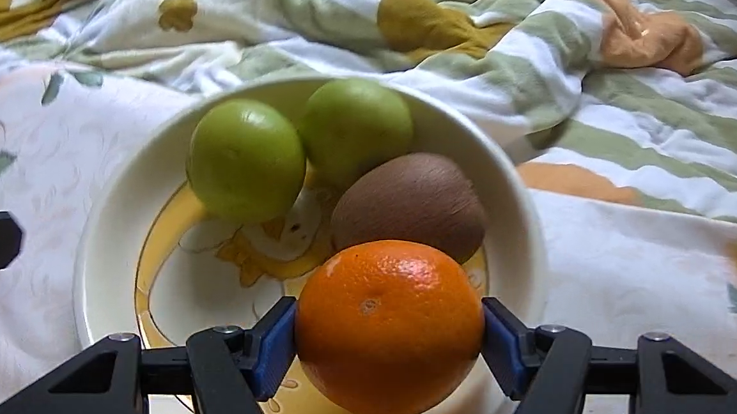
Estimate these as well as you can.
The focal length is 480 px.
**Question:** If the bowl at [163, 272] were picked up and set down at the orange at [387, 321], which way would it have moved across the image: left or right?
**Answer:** right

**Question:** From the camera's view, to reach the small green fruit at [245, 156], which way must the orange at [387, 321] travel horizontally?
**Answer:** left

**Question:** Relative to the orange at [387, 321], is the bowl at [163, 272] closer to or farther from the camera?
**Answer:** farther

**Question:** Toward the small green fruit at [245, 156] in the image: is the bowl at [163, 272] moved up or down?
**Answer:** up

